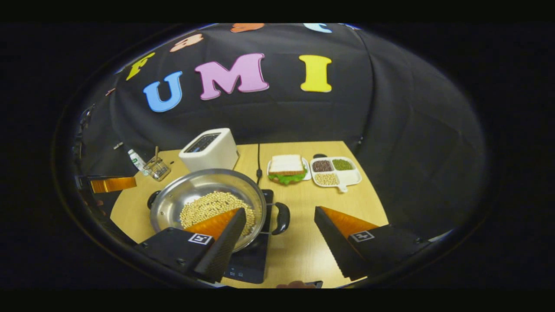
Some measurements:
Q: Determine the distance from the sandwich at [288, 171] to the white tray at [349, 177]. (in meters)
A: Roughly 0.188 meters
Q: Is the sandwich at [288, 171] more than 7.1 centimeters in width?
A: Yes
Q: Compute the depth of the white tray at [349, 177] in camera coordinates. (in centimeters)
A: Roughly 34.7 centimeters
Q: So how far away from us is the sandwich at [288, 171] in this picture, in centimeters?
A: Roughly 35.0 centimeters
